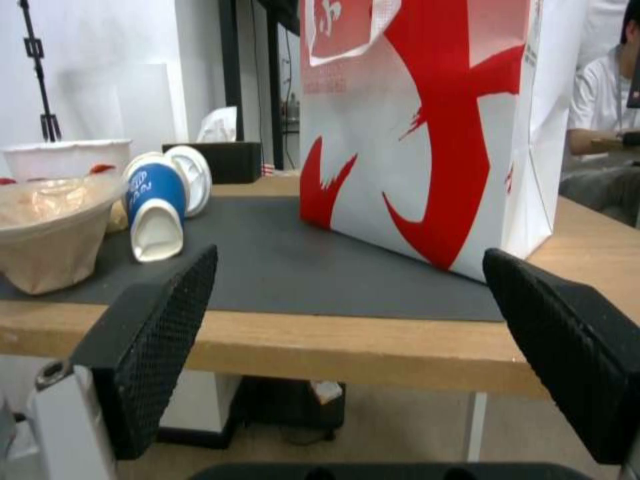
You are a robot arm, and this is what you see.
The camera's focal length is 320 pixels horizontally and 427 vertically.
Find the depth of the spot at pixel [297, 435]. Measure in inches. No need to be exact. 46 in
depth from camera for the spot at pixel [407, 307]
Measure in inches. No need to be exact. 10 in
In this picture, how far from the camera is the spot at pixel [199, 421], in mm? 1115 mm
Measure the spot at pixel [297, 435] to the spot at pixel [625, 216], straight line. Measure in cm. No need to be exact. 149 cm
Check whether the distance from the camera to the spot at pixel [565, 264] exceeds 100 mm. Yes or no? Yes
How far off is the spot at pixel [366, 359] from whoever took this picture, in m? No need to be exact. 0.21 m
